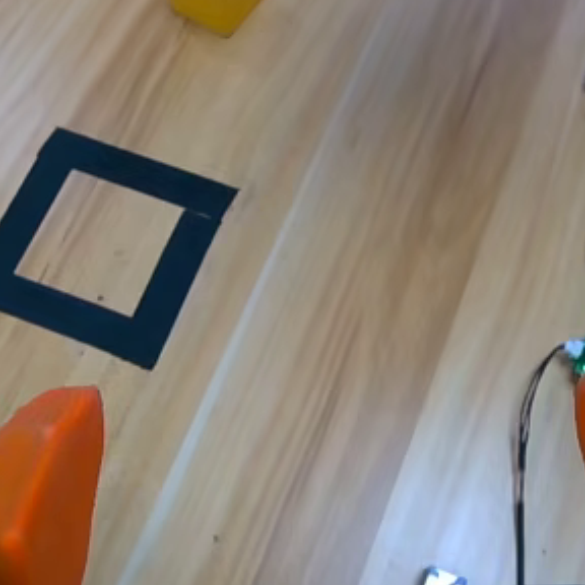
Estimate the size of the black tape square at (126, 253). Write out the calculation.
True span: about 10.0 cm
Edges: (8, 209), (193, 279)
Span in the image = sqrt((193 - 8)^2 + (279 - 209)^2) = 198 px
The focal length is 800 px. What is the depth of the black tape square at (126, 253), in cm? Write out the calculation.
Distance = focal length * true span / span in the image = 800 * 10.0 / 198 = 40.4 cm
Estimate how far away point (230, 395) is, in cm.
35.6
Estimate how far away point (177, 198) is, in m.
0.392
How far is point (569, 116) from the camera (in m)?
0.405
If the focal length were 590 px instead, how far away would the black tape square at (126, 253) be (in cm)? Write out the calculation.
Distance = focal length * true span / span in the image = 590 * 10.0 / 198 = 29.8 cm
